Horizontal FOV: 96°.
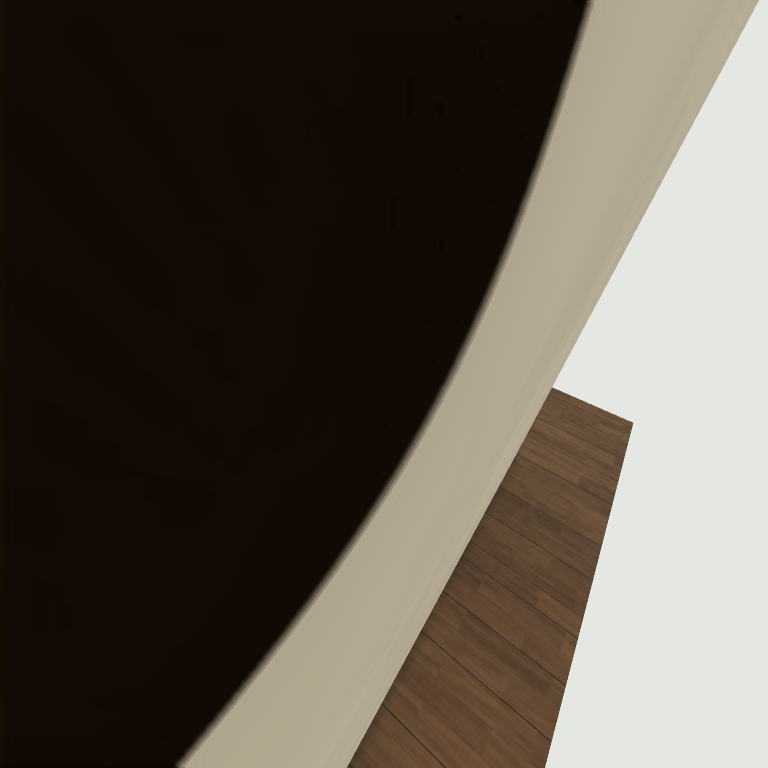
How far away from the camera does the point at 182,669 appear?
0.126 m

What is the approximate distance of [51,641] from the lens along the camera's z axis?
7.6 centimetres

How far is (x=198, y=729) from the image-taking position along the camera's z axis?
0.162 metres

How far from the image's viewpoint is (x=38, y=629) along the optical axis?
0.236 feet

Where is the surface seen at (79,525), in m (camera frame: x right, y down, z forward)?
(-0.061, 0.029, 0.069)

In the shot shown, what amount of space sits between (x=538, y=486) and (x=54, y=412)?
2.360m

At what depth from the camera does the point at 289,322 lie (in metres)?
0.093

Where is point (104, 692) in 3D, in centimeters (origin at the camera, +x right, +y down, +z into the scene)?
(-7.9, 8.7, 9.7)

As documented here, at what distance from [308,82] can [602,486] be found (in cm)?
256.0

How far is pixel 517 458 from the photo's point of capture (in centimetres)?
224.3

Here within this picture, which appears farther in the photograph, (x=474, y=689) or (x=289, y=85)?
(x=474, y=689)

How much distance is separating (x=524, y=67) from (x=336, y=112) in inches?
4.45

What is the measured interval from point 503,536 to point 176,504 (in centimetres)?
208.0

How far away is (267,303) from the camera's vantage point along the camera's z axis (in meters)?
0.084

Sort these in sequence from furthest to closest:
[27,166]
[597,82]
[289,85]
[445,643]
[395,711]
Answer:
[445,643] > [395,711] > [289,85] > [27,166] > [597,82]

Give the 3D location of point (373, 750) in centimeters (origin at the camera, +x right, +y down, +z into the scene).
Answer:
(-3.9, 136.7, 128.1)

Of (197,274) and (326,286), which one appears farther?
(326,286)

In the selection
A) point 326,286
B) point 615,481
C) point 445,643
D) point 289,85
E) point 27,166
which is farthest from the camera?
point 615,481

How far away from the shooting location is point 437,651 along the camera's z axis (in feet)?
4.925

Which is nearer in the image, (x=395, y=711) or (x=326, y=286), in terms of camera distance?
(x=326, y=286)

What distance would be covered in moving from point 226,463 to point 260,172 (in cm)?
7.3

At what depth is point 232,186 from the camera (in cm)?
6.4

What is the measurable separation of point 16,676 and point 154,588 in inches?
1.07
